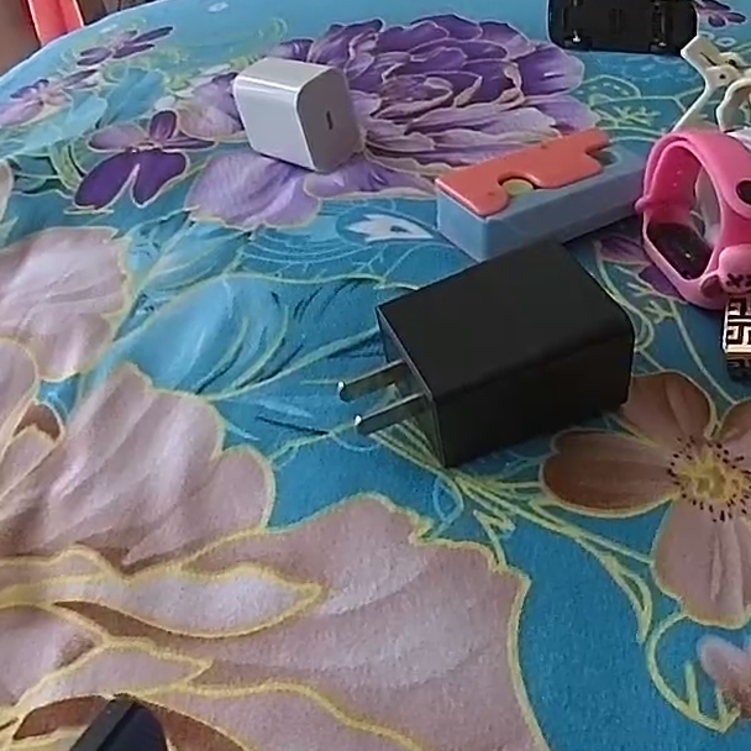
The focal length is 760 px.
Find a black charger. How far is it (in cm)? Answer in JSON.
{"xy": [520, 347], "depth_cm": 16.9}
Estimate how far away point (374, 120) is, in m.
0.299
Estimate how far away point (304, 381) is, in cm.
20.2
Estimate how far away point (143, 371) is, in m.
0.212
